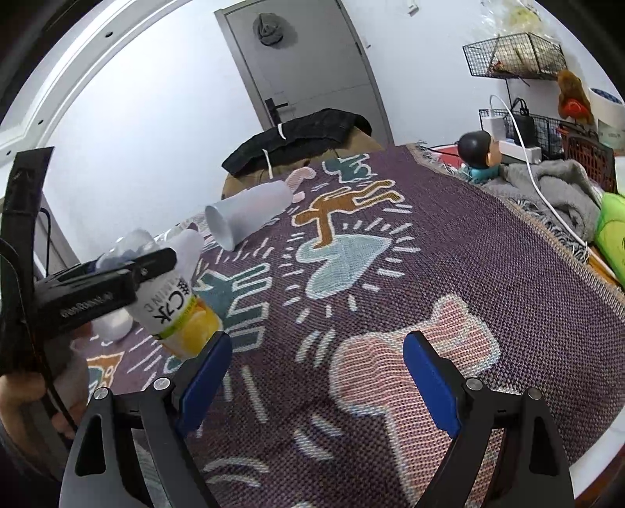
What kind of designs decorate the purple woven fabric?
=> It has colorful figures and shapes surrounded by short pale dashes.
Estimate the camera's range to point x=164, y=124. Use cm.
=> 130.6
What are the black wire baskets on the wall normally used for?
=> Holding and storing small items
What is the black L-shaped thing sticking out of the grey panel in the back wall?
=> It is a door handle.
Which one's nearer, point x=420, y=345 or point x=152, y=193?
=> point x=420, y=345
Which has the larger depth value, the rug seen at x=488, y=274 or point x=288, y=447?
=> rug seen at x=488, y=274
